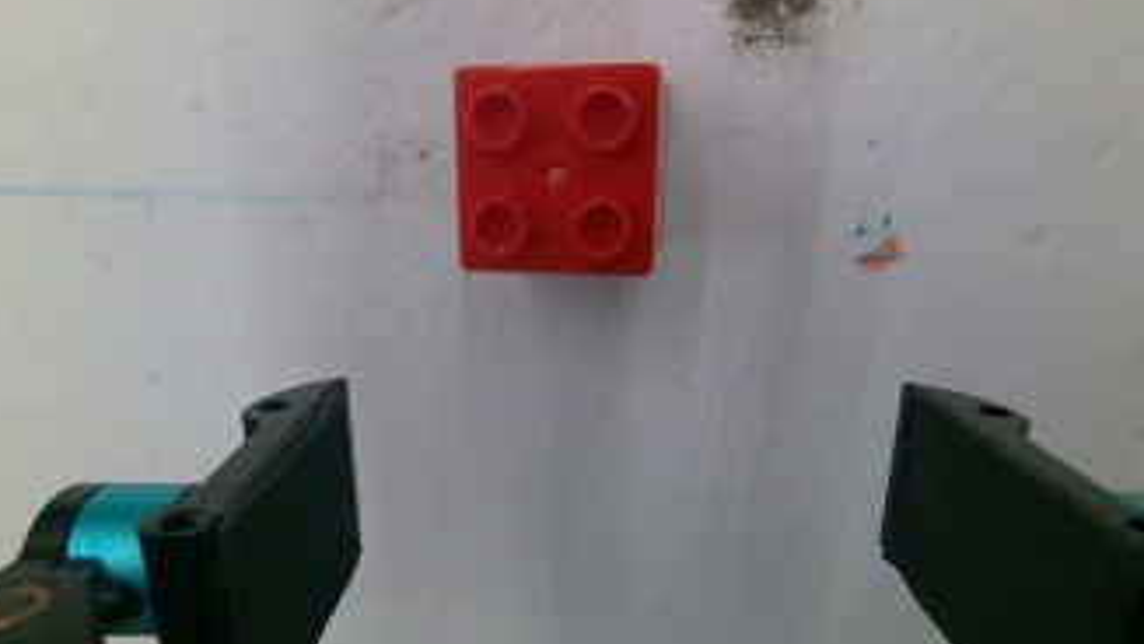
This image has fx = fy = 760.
What distance separates the brick from the camera? Measure in centimetres. Round it.
about 12 cm

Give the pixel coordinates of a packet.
no packet in this image

